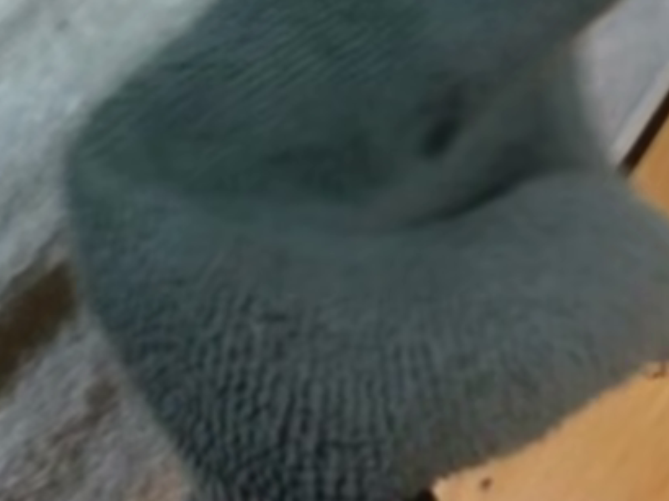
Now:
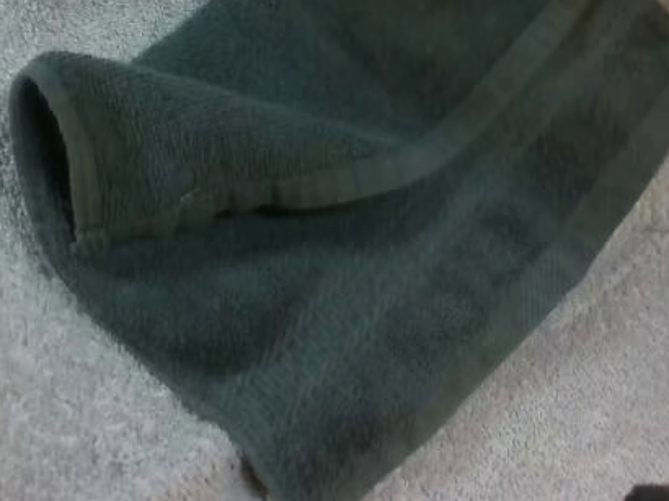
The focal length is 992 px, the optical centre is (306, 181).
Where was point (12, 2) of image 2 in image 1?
out of view
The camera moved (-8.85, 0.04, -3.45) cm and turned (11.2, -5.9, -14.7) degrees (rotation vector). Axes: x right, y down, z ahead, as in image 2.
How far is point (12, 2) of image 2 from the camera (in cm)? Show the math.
Same point in image 1: out of view, so can't triangulate
Depth by eye ~ 36.4 cm
